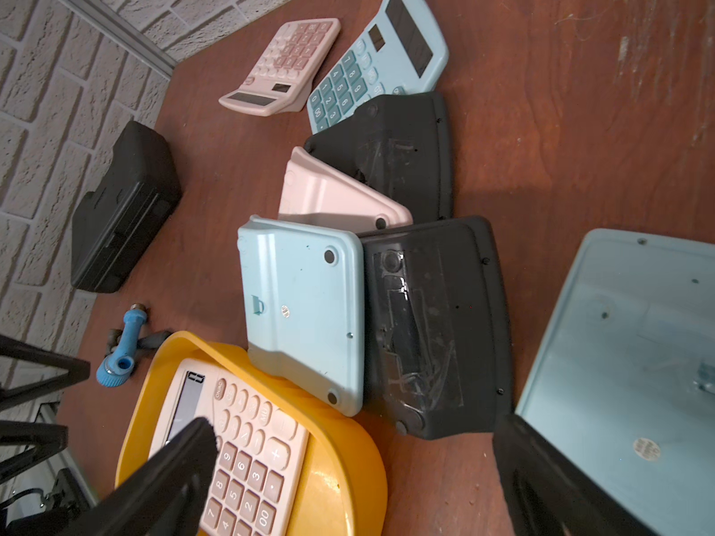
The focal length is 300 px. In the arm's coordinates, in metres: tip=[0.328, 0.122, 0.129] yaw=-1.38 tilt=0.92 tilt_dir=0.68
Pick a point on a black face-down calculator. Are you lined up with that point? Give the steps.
Black face-down calculator: at (435, 325)
Going straight down, the gripper lands at: (442, 406)
Offset right in the picture ≈ 0.004 m
Offset up in the picture ≈ 0.040 m
Picture right, in the arm's axes = (cos(yaw), sin(yaw)) = (cos(-1.38), sin(-1.38)) = (0.190, -0.982)
Picture up, in the arm's axes = (-sin(yaw), cos(yaw)) = (0.982, 0.190)
Move = offset right * picture right + offset up * picture up = 0.004 * (0.190, -0.982) + 0.040 * (0.982, 0.190) = (0.040, 0.004) m
New position = tip + move = (0.328, 0.122) + (0.040, 0.004) = (0.368, 0.126) m
Length of the move = sqrt(0.040^2 + 0.004^2) = 0.040 m
Lined up (within 0.02 m)? 0.040 >= 0.02, so no
